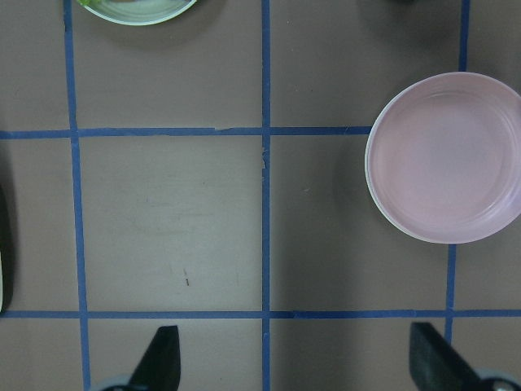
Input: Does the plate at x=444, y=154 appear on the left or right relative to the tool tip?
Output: right
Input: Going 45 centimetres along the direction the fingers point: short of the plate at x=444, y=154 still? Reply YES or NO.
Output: NO
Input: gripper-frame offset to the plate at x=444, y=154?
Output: 21.1 centimetres right; 7.5 centimetres up; 32.2 centimetres forward
